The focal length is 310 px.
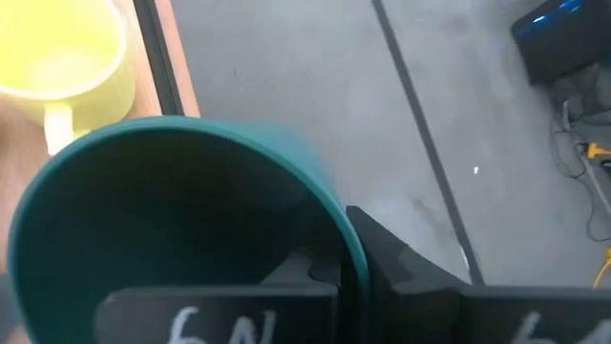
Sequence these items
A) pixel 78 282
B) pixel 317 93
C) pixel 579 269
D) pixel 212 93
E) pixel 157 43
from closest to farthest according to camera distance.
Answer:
pixel 78 282, pixel 157 43, pixel 212 93, pixel 317 93, pixel 579 269

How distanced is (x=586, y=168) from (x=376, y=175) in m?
1.605

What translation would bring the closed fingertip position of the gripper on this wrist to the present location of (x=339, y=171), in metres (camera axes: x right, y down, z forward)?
(0.139, -0.011, 1.197)

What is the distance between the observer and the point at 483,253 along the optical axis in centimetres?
148.0

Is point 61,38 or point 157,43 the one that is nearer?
point 61,38

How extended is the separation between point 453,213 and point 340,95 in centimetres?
80.2

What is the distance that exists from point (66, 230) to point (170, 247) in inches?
1.69

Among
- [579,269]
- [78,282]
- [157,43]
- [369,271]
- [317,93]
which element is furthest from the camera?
[579,269]

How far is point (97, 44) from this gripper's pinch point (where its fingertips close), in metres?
0.218

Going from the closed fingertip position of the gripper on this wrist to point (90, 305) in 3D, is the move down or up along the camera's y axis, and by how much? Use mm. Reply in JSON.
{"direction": "down", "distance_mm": 27}

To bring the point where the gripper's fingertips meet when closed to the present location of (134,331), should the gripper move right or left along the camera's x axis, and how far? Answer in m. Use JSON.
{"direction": "left", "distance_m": 0.029}

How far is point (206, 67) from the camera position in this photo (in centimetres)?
119.5

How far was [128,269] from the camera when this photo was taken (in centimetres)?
11.5

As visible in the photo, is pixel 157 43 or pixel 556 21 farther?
pixel 556 21

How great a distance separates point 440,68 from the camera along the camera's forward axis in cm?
163.6

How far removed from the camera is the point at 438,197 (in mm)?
1480

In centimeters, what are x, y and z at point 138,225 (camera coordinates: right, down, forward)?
(-6.4, 2.2, 12.0)

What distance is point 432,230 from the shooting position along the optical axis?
1.425 meters

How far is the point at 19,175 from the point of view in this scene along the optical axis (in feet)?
0.766

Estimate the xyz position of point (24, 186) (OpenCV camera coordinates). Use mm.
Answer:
(-214, 13, 234)

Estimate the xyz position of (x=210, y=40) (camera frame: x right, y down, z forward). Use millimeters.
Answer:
(-372, -513, 1222)

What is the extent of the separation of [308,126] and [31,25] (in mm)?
1124

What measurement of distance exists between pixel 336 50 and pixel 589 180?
1.856m

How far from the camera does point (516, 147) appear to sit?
1738mm

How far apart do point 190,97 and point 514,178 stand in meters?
1.862

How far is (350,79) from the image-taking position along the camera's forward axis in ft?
4.711

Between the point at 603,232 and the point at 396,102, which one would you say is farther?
the point at 603,232
